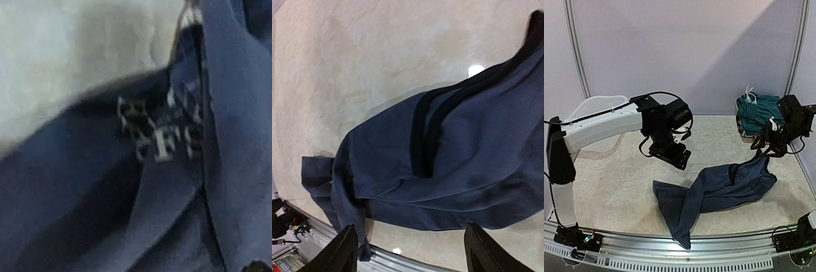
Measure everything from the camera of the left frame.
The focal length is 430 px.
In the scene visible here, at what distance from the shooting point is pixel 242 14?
183 millimetres

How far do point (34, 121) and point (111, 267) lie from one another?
89mm

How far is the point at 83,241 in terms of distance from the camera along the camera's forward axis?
0.198m

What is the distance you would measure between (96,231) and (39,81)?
0.084 meters

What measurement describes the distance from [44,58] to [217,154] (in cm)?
10.1

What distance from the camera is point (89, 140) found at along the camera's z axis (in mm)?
214

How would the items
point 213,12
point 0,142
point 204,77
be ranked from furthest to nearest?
point 0,142, point 204,77, point 213,12

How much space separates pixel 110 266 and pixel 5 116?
9.8 centimetres

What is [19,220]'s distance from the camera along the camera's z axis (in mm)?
202

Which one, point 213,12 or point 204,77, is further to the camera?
point 204,77

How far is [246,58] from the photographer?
0.578 ft

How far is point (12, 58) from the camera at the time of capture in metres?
0.216

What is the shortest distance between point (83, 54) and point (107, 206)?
8.0 cm

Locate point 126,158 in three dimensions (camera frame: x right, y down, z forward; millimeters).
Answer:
(-5, 11, 210)

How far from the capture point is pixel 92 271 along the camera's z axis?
7.66 inches

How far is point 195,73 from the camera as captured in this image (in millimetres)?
208

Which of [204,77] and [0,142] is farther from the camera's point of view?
[0,142]

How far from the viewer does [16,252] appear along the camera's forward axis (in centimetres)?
20.0

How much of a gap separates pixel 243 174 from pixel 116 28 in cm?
10.0

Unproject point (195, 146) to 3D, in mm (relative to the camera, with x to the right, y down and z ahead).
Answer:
(29, 6, 210)

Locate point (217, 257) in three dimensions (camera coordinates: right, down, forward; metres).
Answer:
(0.047, 0.070, 0.237)

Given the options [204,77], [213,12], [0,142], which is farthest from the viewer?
[0,142]
